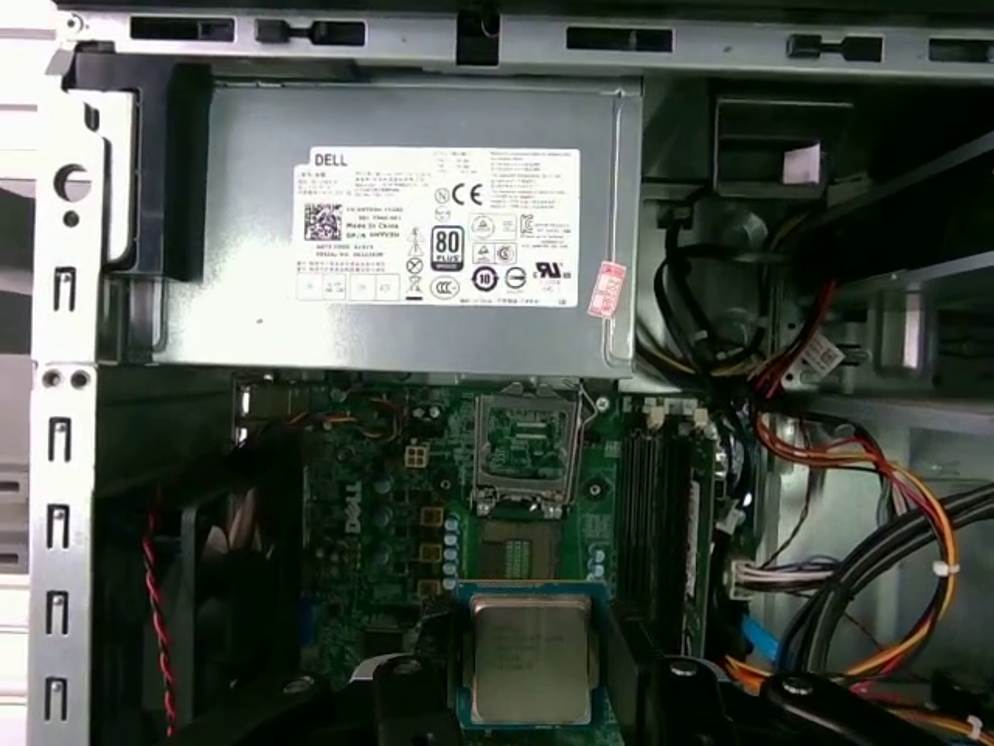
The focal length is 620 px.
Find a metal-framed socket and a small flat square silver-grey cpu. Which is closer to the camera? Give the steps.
Metal-framed socket: pixel (527, 439), depth ≈ 31.0 cm
Small flat square silver-grey cpu: pixel (530, 658), depth ≈ 15.2 cm
Depths: 15.2 < 31.0
Closer to the camera: small flat square silver-grey cpu
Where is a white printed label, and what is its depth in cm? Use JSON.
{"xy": [444, 224], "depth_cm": 16.6}
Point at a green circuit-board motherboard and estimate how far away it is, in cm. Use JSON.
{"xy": [381, 482], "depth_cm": 30.3}
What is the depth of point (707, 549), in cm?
27.2
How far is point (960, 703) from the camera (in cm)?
28.8
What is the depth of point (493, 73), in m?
0.161
